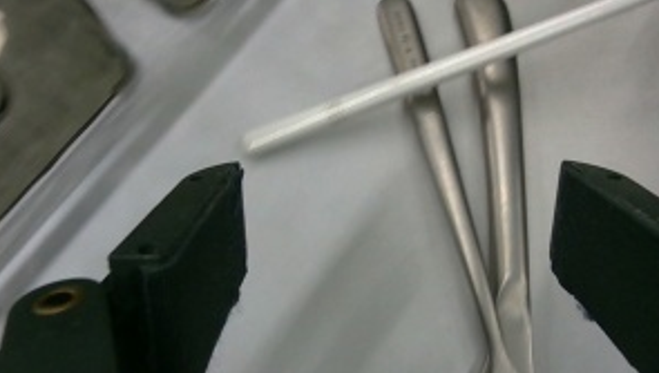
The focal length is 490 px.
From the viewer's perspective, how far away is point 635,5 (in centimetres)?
13.3

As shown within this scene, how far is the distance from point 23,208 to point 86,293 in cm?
11.5

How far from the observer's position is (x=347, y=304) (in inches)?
5.75

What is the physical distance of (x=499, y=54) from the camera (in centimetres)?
15.4

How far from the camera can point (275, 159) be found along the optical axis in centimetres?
16.2

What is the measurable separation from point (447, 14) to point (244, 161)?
91mm

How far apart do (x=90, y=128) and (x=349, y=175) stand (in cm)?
9.0

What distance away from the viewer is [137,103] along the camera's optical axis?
0.171 meters

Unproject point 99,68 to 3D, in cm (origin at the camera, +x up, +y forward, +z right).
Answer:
(3.8, 15.7, -7.3)

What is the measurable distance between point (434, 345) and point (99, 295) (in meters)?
0.100

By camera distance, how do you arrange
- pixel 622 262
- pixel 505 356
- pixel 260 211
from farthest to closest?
pixel 260 211, pixel 505 356, pixel 622 262

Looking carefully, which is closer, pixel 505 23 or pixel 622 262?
pixel 622 262

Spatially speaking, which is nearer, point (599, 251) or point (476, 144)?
point (599, 251)

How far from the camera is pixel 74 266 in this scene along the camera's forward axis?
0.156 meters

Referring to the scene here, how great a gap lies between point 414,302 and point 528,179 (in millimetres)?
54

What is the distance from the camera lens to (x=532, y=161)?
155 millimetres

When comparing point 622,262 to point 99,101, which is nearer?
point 622,262

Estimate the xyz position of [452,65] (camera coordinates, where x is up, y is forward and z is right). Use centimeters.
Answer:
(4.0, 15.7, 4.1)

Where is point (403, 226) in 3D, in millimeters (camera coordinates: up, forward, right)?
(-12, 152, 23)

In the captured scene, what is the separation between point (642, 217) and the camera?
0.071m

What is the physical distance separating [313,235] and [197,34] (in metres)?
0.087

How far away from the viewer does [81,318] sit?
63mm

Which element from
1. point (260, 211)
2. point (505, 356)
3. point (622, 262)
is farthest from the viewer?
point (260, 211)
